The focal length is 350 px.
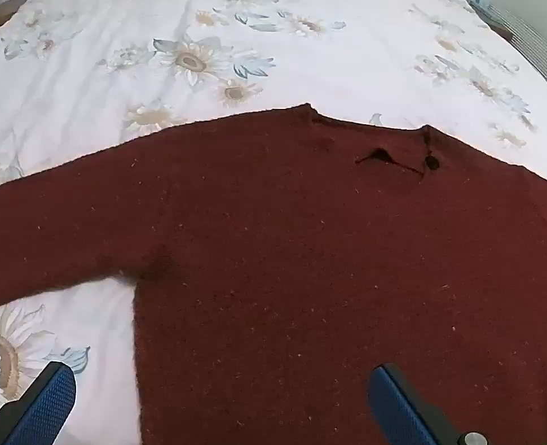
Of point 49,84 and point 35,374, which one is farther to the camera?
point 49,84

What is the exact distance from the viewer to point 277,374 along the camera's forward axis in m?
0.24

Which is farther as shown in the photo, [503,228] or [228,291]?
[503,228]

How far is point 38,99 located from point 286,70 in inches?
14.91

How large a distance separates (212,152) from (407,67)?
0.43m

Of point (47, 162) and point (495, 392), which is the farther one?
point (47, 162)

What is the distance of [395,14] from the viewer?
75.7cm

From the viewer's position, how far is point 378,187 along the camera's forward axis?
0.36 m

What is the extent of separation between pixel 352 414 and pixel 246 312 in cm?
11.6

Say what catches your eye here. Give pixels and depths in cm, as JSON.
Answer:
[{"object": "bed", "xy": [217, 24], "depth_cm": 58.5}, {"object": "dark red sweater", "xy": [301, 278], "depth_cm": 28.8}]

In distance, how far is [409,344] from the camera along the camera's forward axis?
26.4 centimetres

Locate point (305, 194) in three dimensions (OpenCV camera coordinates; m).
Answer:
(0.032, -0.028, 0.340)

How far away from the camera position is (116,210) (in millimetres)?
300

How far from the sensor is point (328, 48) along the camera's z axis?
1.831 ft

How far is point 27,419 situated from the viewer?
0.06m

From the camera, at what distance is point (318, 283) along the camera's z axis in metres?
0.29

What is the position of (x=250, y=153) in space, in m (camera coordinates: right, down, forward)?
(-0.023, -0.073, 0.360)

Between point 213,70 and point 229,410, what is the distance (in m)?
0.44
